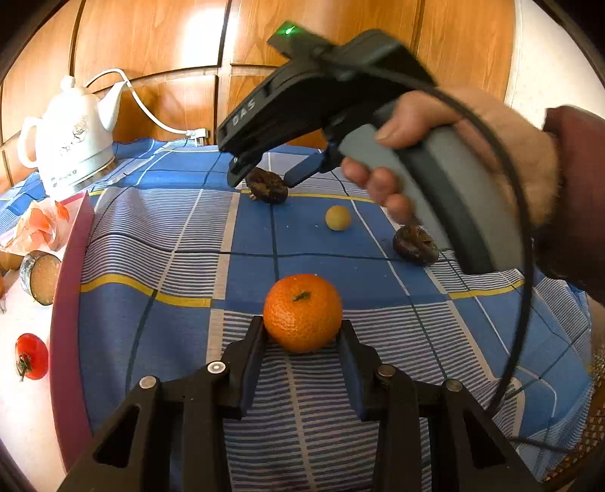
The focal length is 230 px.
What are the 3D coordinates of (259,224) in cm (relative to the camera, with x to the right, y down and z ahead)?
(-3.6, -3.4, 20.1)

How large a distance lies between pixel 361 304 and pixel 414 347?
1.82 inches

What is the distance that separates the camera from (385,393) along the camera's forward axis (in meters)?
0.068

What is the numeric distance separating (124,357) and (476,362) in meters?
0.209

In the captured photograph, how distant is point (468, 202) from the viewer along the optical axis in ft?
0.248

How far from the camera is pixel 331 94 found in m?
0.090

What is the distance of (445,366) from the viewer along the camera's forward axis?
116 mm

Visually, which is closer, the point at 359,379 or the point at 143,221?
the point at 359,379

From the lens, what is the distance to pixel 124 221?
15.4cm

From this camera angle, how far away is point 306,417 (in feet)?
0.287

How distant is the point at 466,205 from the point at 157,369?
15.2 cm

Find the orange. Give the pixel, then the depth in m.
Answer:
(303, 312), 0.099 m

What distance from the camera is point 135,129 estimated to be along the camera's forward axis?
336 millimetres

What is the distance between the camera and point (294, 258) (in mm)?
173

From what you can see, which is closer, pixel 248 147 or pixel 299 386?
pixel 299 386

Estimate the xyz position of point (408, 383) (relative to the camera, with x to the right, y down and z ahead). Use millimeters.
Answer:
(37, 41, 66)

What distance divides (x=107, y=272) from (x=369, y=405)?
0.517ft

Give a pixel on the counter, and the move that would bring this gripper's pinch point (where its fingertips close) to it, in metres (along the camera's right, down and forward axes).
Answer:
(378,280), offset (0.060, -0.022, 0.039)

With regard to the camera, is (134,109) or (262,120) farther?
(134,109)
